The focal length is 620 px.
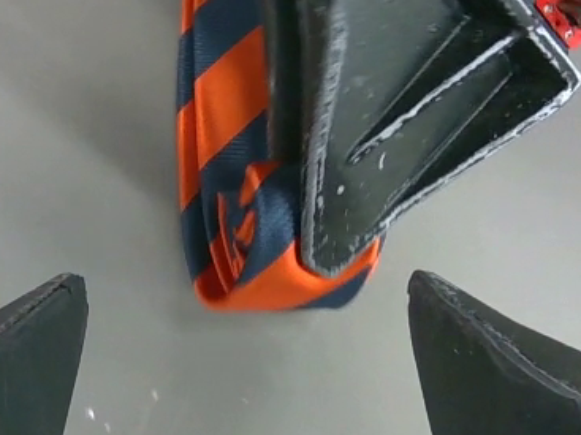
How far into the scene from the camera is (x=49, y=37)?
8.30 inches

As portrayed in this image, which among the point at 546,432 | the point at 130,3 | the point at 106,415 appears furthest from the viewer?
the point at 130,3

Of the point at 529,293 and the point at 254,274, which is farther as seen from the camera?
the point at 529,293

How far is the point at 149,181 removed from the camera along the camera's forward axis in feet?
0.695

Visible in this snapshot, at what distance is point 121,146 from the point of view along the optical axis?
0.211 meters

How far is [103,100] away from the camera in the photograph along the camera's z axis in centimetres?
21.2

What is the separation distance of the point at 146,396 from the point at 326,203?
0.313 ft

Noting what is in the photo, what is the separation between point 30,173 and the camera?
20.3 cm

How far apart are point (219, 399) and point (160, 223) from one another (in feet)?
0.206

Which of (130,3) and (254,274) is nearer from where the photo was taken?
(254,274)

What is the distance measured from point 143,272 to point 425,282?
104 millimetres

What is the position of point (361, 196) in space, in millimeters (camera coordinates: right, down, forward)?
(18, -5, 161)

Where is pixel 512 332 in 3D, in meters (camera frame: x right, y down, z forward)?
(0.037, 0.019, 0.107)

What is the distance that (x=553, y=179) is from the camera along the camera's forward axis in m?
0.248

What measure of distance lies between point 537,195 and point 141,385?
0.536 feet

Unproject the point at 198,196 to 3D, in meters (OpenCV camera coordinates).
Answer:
(-0.031, -0.007, 0.207)

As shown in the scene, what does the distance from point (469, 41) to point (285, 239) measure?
0.066 meters

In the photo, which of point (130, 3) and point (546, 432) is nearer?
point (546, 432)

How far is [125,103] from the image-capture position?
0.701 ft

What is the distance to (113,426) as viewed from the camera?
0.199m

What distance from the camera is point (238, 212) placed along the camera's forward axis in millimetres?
188

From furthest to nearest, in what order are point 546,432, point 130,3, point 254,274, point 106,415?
point 130,3
point 106,415
point 254,274
point 546,432

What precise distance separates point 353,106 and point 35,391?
0.302ft
